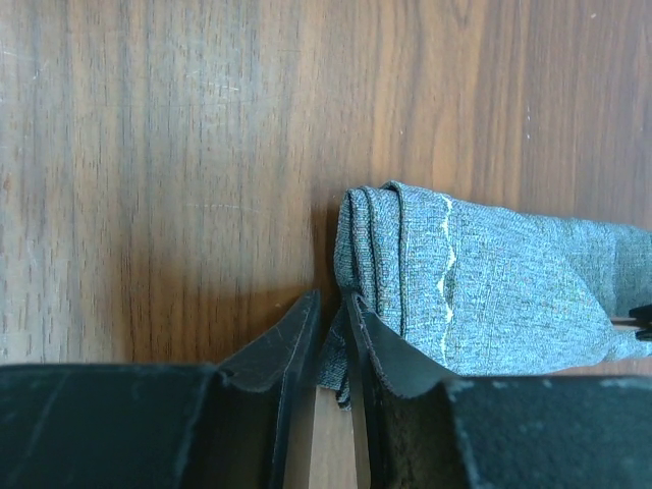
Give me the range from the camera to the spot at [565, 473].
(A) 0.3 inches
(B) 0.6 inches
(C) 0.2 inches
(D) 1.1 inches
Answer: (D)
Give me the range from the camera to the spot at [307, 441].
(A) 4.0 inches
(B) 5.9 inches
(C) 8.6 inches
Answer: (A)
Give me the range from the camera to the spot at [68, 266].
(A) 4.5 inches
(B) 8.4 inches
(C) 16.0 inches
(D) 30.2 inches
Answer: (A)
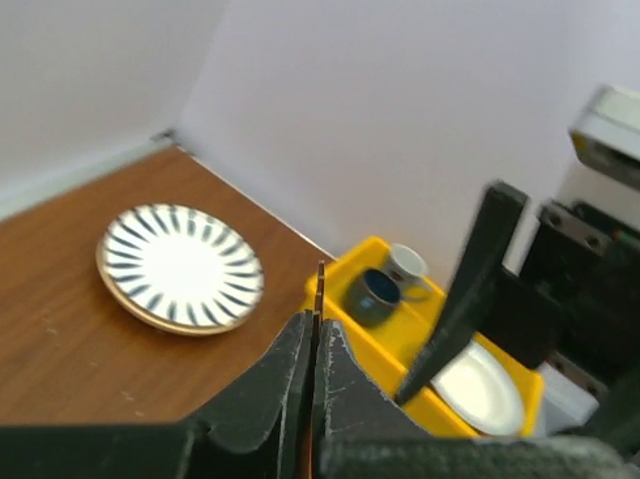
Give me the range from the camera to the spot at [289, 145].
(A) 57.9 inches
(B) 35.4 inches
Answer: (B)
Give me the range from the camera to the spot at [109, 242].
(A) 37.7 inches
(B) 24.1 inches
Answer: (B)
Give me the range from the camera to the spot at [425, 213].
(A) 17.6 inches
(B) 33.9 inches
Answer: (B)
